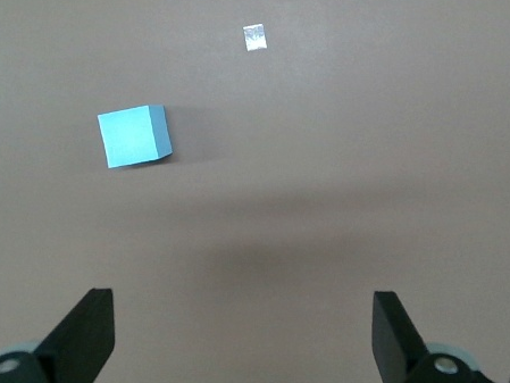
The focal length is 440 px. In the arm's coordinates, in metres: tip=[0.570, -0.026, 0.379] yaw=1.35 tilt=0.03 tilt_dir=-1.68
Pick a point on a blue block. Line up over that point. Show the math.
Blue block: pixel (134, 133)
Where the gripper would land: (274, 154)
Offset right in the image ≈ -0.156 m
Offset up in the image ≈ 0.034 m
Image right, in the arm's axes = (cos(yaw), sin(yaw)) = (cos(1.35), sin(1.35)) = (0.219, 0.976)
Image up, in the arm's axes = (-sin(yaw), cos(yaw)) = (-0.976, 0.219)
Move = offset right × image right + offset up × image up = -0.156 × (0.219, 0.976) + 0.034 × (-0.976, 0.219) = (-0.067, -0.145) m
New position = tip + move = (0.570, -0.026) + (-0.067, -0.145) = (0.503, -0.171) m
Distance to move = √((-0.067)² + (-0.145)²) = 0.160 m
Lined up already (within 0.02 m)? 0.160 ≥ 0.02, so no
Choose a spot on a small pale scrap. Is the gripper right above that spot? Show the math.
Small pale scrap: pixel (255, 38)
Where the gripper would land: (274, 154)
Offset right in the image ≈ -0.022 m
Offset up in the image ≈ 0.145 m
Image right, in the arm's axes = (cos(yaw), sin(yaw)) = (cos(1.35), sin(1.35)) = (0.219, 0.976)
Image up, in the arm's axes = (-sin(yaw), cos(yaw)) = (-0.976, 0.219)
Move = offset right × image right + offset up × image up = -0.022 × (0.219, 0.976) + 0.145 × (-0.976, 0.219) = (-0.146, 0.010) m
New position = tip + move = (0.570, -0.026) + (-0.146, 0.010) = (0.424, -0.016) m
Distance to move = √((-0.146)² + 0.010²) = 0.146 m
Lined up (within 0.02 m)? 0.146 ≥ 0.02, so no
